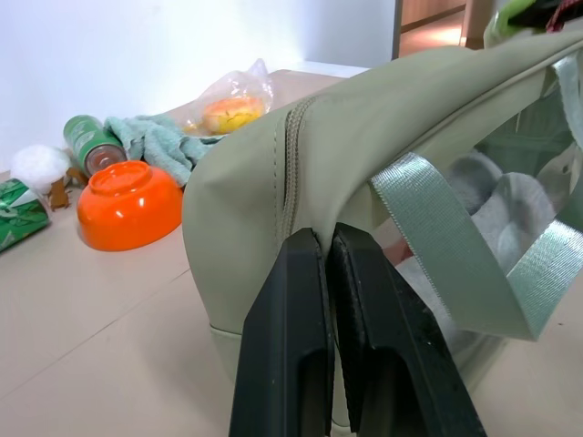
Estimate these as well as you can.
What is the distance between the camera and the point at [453, 86]? Round it.
11 centimetres.
how far is the point at [142, 221] from the point at [417, 156] in real life
Round it.
30 centimetres.
Does the point at [480, 122] or the point at [351, 189] sit farther from the camera?
The point at [480, 122].
